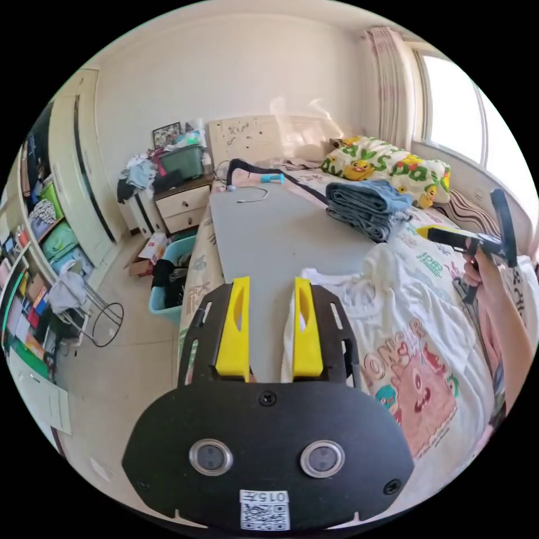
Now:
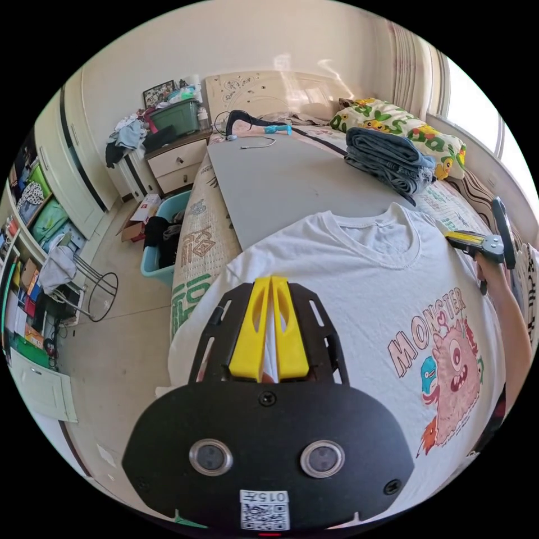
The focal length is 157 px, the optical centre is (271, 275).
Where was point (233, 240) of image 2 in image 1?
hidden
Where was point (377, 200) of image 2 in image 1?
[353, 252]
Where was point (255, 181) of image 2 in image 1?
[246, 242]
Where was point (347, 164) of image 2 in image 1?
[328, 216]
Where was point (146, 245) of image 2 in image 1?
[153, 285]
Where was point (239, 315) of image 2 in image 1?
moved
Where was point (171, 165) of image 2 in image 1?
[177, 208]
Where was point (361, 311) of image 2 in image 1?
hidden
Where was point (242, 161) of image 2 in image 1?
[238, 218]
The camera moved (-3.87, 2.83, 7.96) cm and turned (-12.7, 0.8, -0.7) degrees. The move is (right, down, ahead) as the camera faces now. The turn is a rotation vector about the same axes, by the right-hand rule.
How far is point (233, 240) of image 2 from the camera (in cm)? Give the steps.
Match in image 1: hidden, so can't triangulate
Depth: about 24.2 cm
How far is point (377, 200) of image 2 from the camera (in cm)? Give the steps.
Match in image 1: (353, 252)
Lens distortion: too large to triangulate
Depth: about 28.8 cm
